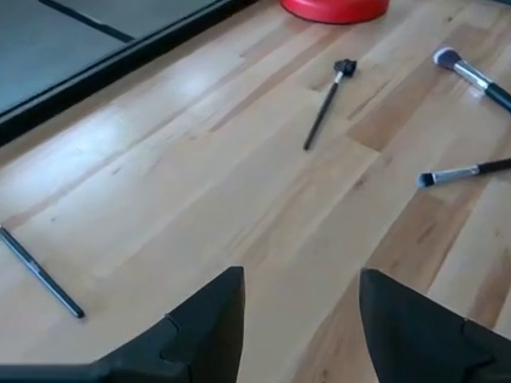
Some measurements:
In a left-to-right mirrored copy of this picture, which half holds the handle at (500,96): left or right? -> left
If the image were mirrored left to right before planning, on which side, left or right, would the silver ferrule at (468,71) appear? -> left
